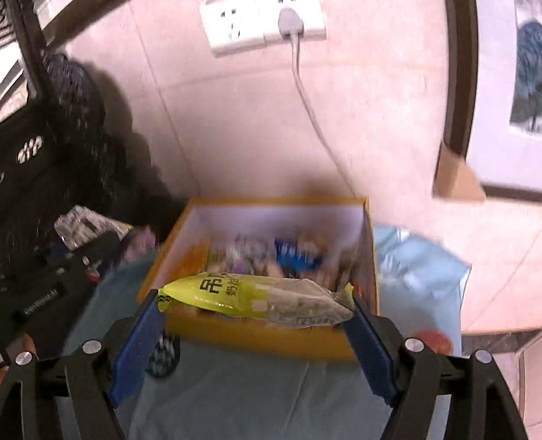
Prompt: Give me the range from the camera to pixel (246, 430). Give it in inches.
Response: 11.1 in.

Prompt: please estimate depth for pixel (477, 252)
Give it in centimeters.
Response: 45.7 cm.

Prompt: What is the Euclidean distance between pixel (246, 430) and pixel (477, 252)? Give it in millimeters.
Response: 565 mm.

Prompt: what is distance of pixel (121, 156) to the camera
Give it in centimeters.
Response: 44.1 cm.

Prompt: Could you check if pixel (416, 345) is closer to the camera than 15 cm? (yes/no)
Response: Yes.

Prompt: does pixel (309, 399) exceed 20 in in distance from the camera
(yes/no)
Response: No.

